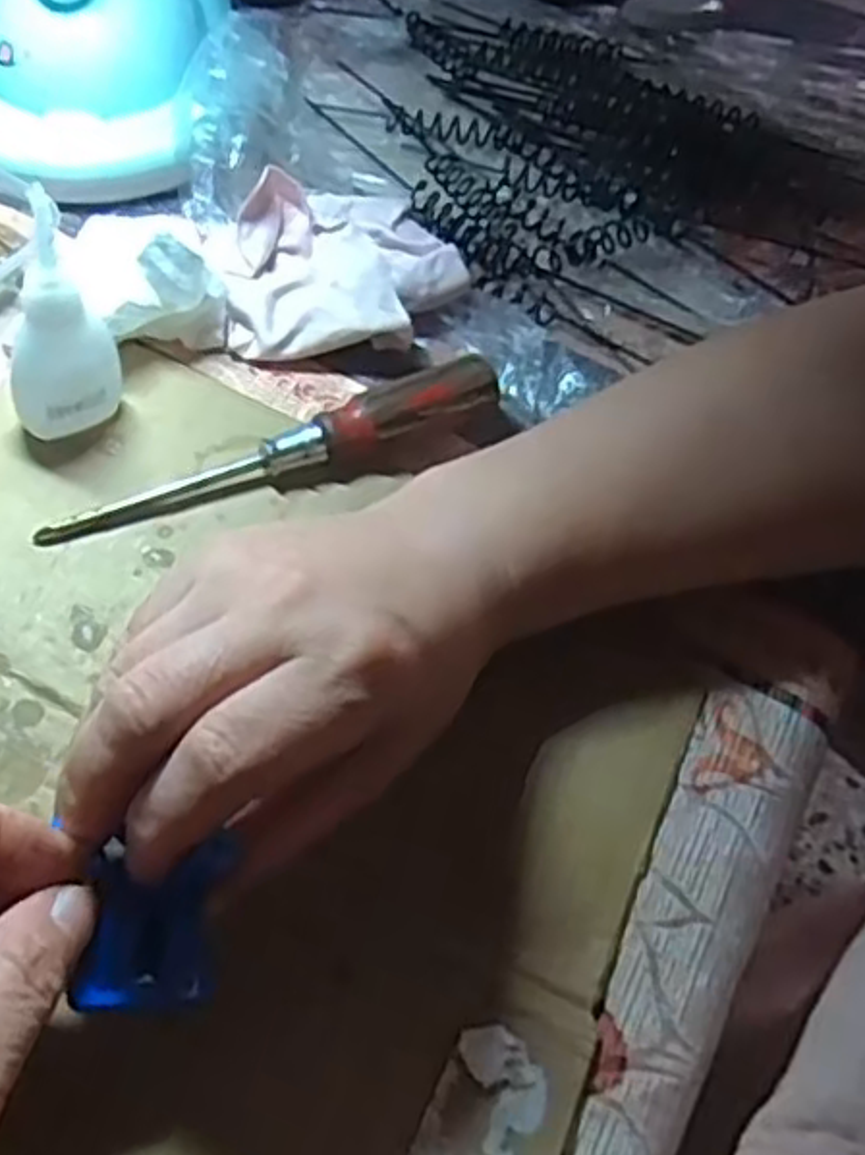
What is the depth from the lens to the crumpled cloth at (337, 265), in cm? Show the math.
Edges: (208, 263), (465, 263)
Real size across the line of sight ≈ 9.3 cm
Size in the image = 465 - 208 = 257 px
Focal length ≈ 1080 px
Distance = focal length · real size / size in the image = 1080 · 9.3 / 257 = 39.1 cm
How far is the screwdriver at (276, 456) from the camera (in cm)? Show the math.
Edges: (42, 546), (486, 359)
Real size across the line of sight ≈ 15.4 cm
Size in the image = √((486 - 42)² + (546 - 359)²) = 482 px
Distance = focal length · real size / size in the image = 1080 · 15.4 / 482 = 34.5 cm
